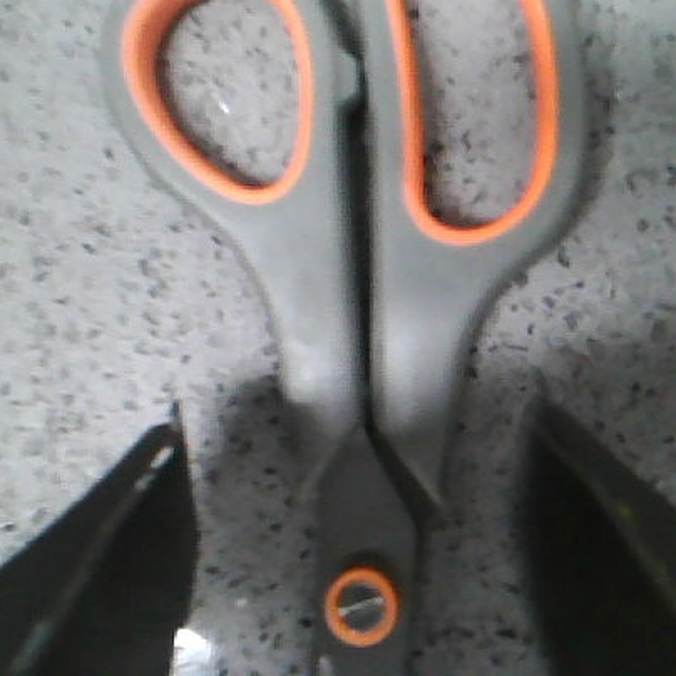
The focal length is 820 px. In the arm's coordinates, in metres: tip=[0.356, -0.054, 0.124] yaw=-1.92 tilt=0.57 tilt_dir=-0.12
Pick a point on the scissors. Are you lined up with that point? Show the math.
Scissors: pixel (375, 317)
Spot straight below the gripper: (371, 474)
Offset right in the picture: about 0.002 m
Offset up in the picture: about 0.024 m
Picture right, in the arm's axes = (cos(yaw), sin(yaw)) = (cos(-1.92), sin(-1.92)) = (-0.342, -0.940)
Picture up, in the arm's axes = (-sin(yaw), cos(yaw)) = (0.940, -0.342)
Move = offset right * picture right + offset up * picture up = 0.002 * (-0.342, -0.940) + 0.024 * (0.940, -0.342) = (0.022, -0.010) m
Goal = tip + move = (0.356, -0.054) + (0.022, -0.010) = (0.378, -0.064) m
Length of the move = sqrt(0.022^2 + (-0.010)^2) = 0.024 m
Lined up (within 0.02 m)? 0.024 >= 0.02, so no
